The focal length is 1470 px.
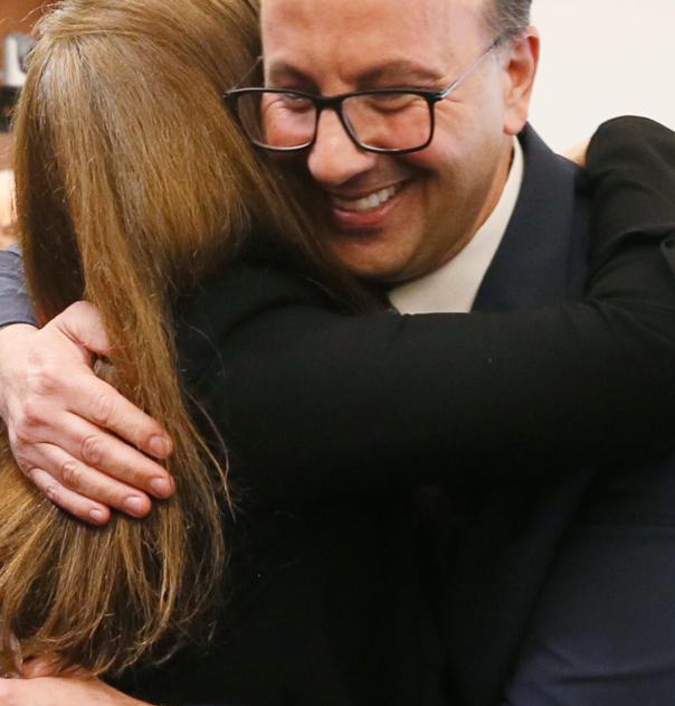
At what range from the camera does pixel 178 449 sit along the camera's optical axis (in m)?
1.11

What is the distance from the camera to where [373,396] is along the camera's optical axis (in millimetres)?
1100

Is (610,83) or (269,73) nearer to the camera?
(269,73)

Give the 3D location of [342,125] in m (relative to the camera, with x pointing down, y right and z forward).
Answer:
(-0.20, 0.00, 1.29)

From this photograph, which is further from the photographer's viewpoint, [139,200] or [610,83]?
[610,83]

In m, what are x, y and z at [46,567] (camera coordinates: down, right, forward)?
(0.17, -0.23, 1.13)

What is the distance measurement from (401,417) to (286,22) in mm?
386

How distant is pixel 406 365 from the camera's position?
1.11 meters

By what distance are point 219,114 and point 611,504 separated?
0.45 metres

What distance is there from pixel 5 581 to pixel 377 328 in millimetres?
346

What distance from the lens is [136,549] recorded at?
111 centimetres

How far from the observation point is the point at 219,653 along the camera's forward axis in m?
1.15

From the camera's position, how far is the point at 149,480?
111cm

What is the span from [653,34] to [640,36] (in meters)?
0.05

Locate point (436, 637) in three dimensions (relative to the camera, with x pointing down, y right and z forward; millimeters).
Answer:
(244, 85, 1256)

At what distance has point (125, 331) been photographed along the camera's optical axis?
1.13 meters

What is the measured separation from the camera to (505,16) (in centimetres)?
137

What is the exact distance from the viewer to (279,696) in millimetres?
1165

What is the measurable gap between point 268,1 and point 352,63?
0.30ft

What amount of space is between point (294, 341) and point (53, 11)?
1.24 ft
